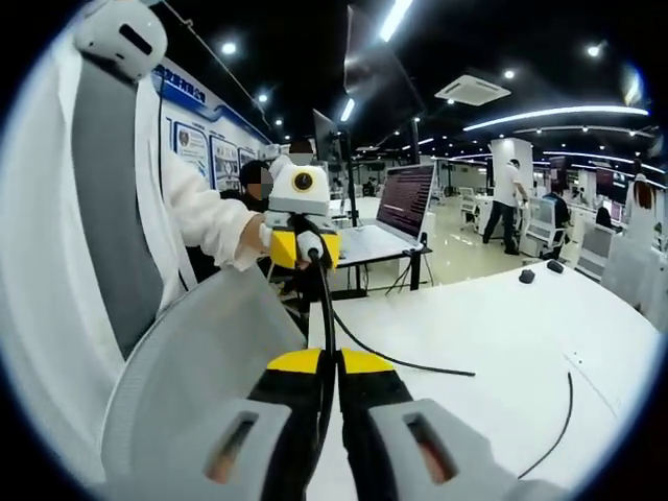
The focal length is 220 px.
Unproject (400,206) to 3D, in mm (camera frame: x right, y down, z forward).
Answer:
(227, -158, 720)

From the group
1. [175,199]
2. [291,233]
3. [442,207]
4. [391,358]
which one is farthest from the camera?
[442,207]

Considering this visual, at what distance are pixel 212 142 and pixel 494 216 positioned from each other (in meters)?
4.398

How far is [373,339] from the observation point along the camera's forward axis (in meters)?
0.472

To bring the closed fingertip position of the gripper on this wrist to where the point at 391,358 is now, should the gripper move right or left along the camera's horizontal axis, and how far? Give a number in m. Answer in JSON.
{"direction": "right", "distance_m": 0.115}

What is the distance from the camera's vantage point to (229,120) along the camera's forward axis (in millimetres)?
2568

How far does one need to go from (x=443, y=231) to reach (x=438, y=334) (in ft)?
14.394

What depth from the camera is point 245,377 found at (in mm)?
281

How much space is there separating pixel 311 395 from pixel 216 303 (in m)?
0.292

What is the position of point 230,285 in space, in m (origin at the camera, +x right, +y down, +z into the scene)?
(-0.181, 0.058, 0.351)

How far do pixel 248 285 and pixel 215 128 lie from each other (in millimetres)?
2814

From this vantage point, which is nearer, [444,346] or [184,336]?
[184,336]

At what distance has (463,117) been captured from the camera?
11.838 feet

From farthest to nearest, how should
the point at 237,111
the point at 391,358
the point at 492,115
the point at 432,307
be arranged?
the point at 492,115 → the point at 237,111 → the point at 432,307 → the point at 391,358

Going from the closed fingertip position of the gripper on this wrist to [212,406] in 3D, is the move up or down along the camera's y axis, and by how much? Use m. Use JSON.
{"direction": "down", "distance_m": 0.134}

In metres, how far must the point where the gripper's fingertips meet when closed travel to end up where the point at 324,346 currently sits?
0.371

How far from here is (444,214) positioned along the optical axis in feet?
16.190

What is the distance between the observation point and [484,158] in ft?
15.150

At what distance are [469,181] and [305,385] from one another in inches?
247.92

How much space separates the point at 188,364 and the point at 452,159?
6256 mm

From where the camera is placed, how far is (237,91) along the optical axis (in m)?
2.341

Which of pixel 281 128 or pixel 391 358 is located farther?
pixel 281 128

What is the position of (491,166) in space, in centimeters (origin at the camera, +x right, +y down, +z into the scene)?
(425.0, -232.2, 451.8)

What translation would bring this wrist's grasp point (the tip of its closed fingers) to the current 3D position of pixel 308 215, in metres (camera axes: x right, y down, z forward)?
(-0.037, -0.109, 0.156)

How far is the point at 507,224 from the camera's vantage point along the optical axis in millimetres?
2752

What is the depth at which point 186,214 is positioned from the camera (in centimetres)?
32.0
